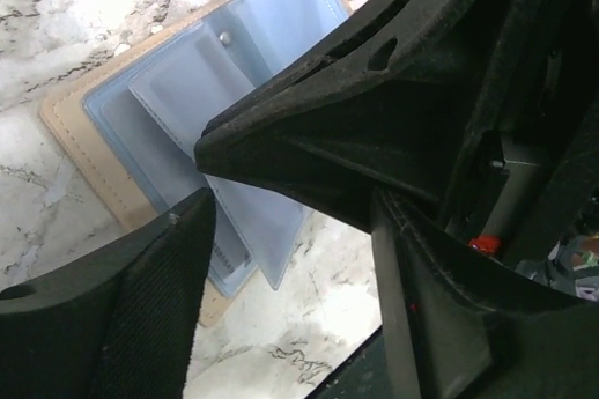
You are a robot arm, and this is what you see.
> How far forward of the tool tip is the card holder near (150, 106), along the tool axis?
The card holder near (150, 106) is 4.5 cm ahead.
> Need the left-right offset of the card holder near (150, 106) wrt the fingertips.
5.3 cm to the left or so.
